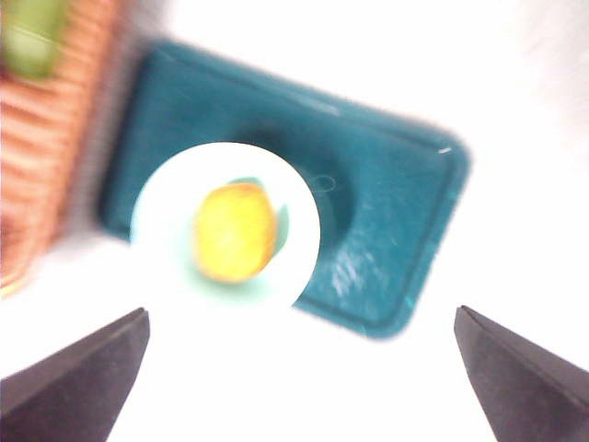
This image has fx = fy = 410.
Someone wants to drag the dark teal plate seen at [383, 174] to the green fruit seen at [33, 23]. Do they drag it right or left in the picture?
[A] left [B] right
[A]

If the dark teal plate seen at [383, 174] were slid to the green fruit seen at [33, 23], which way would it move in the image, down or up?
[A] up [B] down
[A]

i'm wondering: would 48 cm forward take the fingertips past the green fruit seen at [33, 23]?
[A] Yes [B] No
[A]

